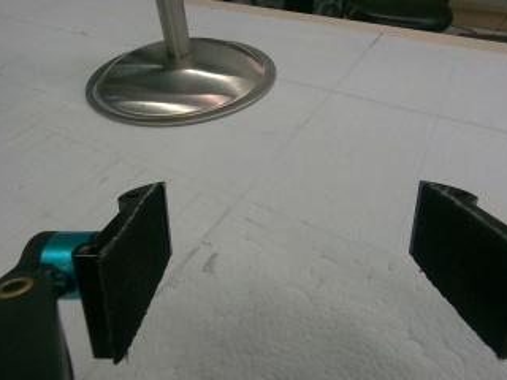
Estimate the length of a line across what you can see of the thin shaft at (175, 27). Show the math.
Actual size ≈ 1.8 cm
Endpoints: (161, 30), (186, 25)
Size in pixels = √((186 - 161)² + (30 - 25)²) = 25 px
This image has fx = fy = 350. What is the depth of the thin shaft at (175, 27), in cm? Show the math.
Depth = focal length × actual size / size in pixels = 350 × 1.8 / 25 = 25.2 cm
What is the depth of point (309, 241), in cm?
15.3
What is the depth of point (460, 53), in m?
0.29
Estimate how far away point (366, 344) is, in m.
0.12
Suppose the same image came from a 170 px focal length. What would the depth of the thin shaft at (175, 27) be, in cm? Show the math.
Depth = focal length × actual size / size in pixels = 170 × 1.8 / 25 = 12.2 cm
